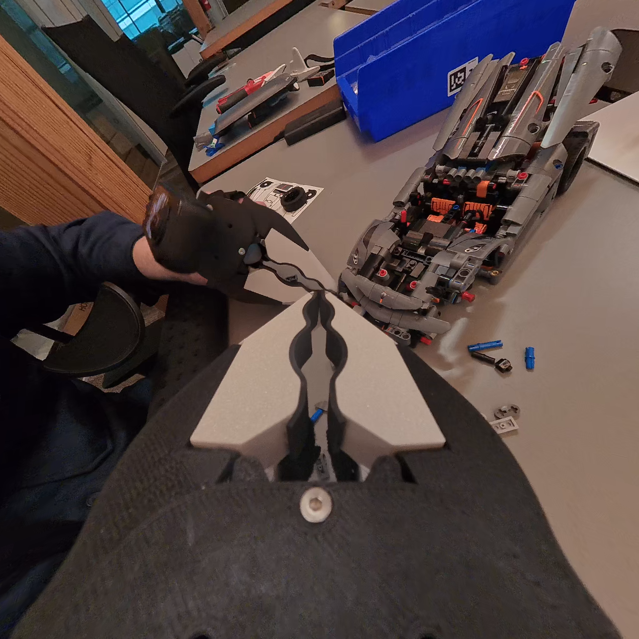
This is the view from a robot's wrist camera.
The segment joining the point at [117, 277] and the small black tyre located at [294, 198] has a length of 270 mm.
Measured point to point, the point at [367, 257] and the black connector located at [493, 361] are 137 mm apart.
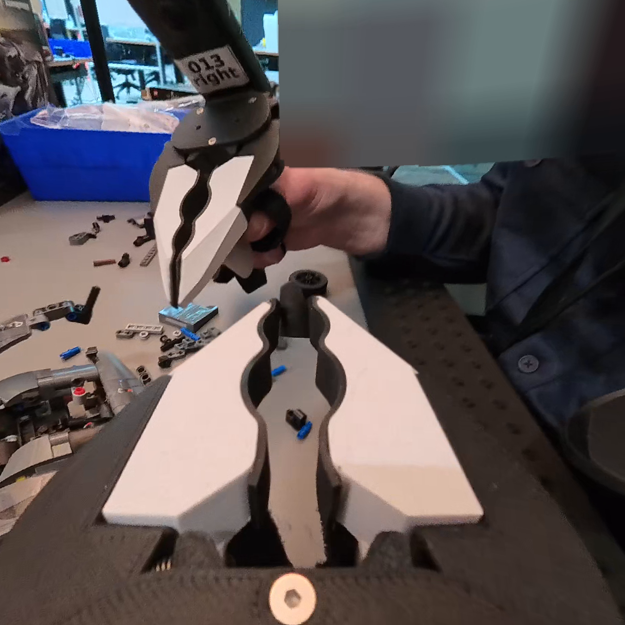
The segment joining the point at [294, 368] and the point at [319, 265] has a length of 194 mm.
Measured point to point, the point at [102, 424] and the point at [21, 369] are 130 mm apart.
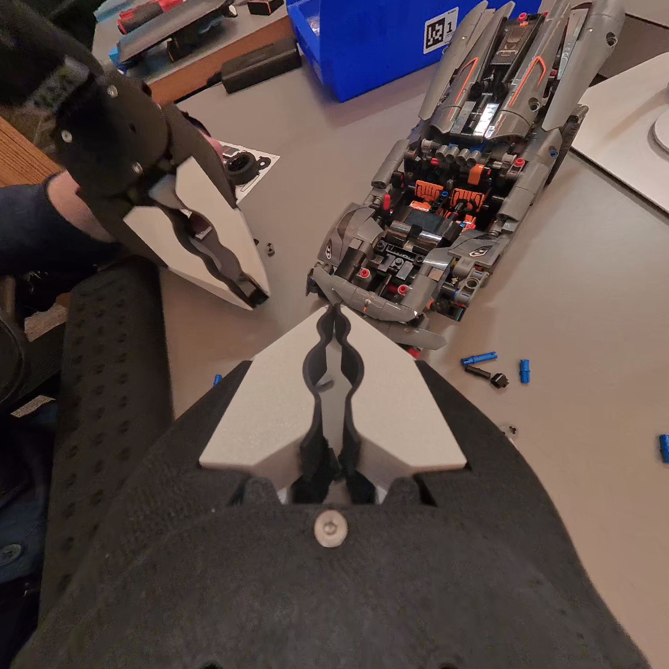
The segment joining the perforated black mat located at [108, 362] and the blue bin located at [362, 47] has a length of 438 mm.
Measured point to point, the white board located at [633, 145] and the grey lego car located at [452, 217] are 191 mm apart.
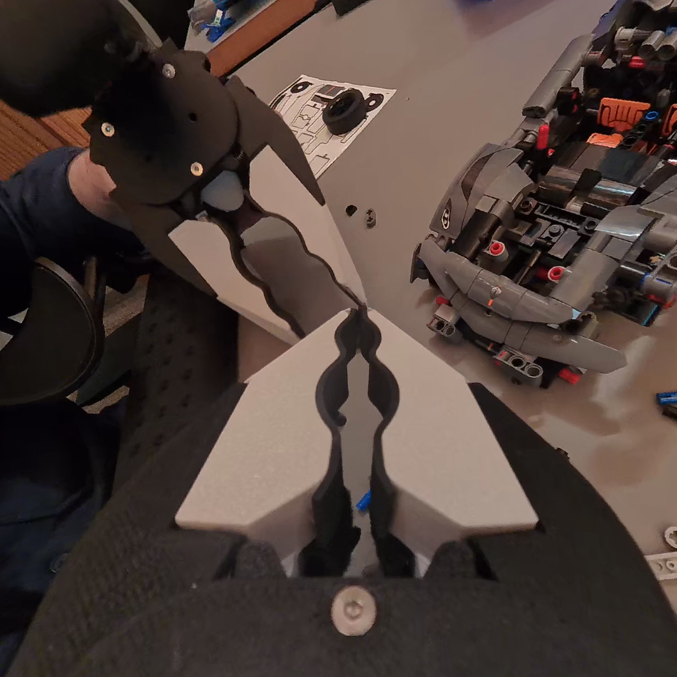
The segment joining the sticker sheet located at [333, 119] and the point at [507, 524] has a length of 376 mm.
Measured point to point, the point at [194, 330] and the point at [669, 297] are 288 mm apart.
